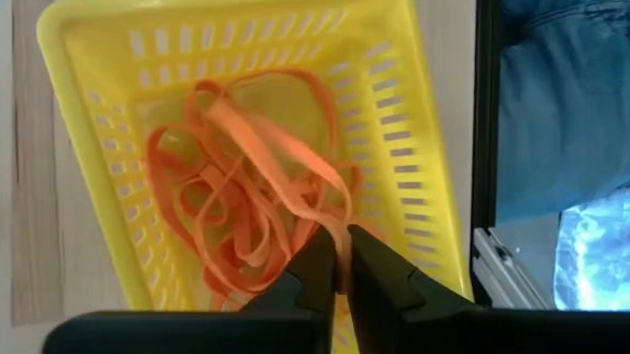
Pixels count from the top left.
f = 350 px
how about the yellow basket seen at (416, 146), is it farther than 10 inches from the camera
no

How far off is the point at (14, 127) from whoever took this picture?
5 inches

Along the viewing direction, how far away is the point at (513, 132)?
15 inches

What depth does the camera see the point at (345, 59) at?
6 inches

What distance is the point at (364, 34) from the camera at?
5 inches

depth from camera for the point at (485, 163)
9 inches

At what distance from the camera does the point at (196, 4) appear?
4 inches

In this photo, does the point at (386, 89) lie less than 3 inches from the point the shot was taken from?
no

